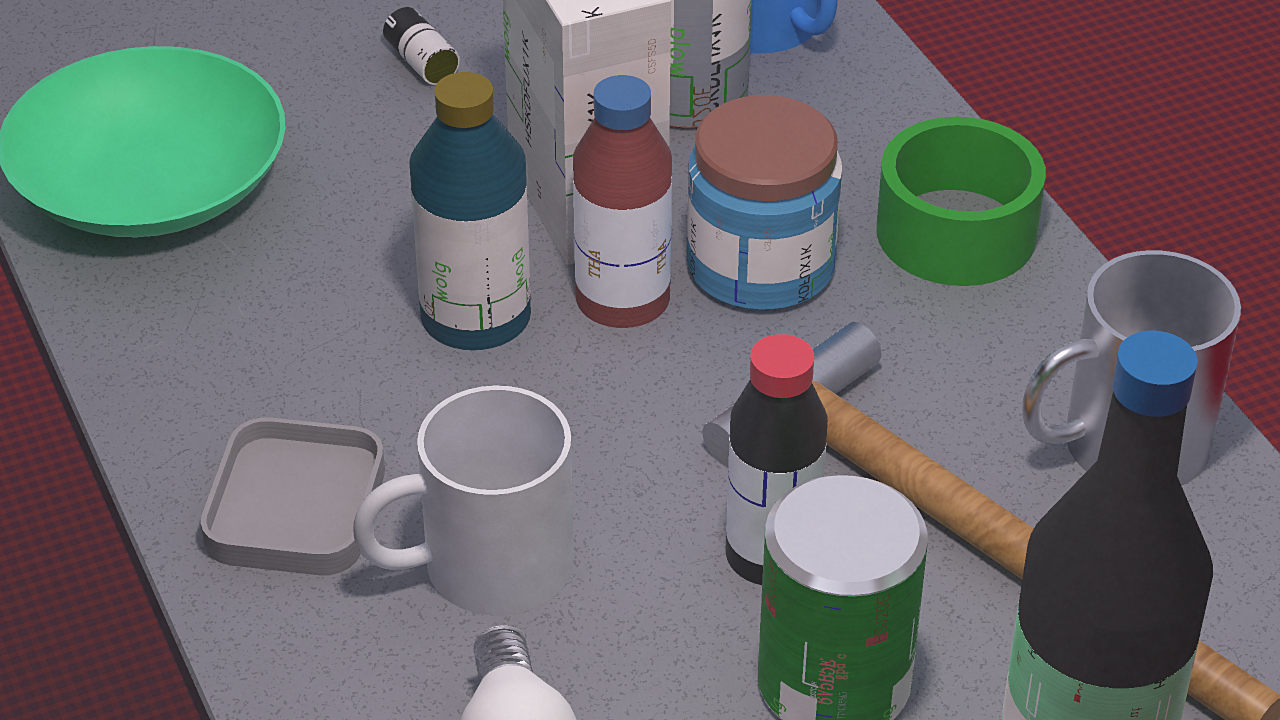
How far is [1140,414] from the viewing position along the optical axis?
102.6cm

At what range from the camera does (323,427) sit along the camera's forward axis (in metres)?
1.40

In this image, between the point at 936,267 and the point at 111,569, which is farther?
the point at 111,569

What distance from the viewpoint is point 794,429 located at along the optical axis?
127.1cm

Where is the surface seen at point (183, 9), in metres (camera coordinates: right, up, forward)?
(-0.287, 0.221, 1.690)

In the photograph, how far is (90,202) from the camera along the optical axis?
1547mm

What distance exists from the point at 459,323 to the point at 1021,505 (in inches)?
12.46

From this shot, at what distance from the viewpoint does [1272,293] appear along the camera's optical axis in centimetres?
254.2

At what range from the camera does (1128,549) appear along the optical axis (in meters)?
1.06

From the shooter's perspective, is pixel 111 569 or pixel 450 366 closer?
pixel 450 366

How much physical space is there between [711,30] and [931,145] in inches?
5.65

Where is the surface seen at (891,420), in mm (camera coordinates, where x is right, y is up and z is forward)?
(134, -32, 1425)

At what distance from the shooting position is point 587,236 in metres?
1.44

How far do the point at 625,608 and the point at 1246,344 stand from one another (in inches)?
51.24

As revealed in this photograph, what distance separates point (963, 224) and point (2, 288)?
1326 millimetres

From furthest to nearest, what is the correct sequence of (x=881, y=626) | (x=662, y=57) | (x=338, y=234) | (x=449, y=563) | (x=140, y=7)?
(x=140, y=7)
(x=338, y=234)
(x=662, y=57)
(x=449, y=563)
(x=881, y=626)

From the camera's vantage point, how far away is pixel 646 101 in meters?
1.39
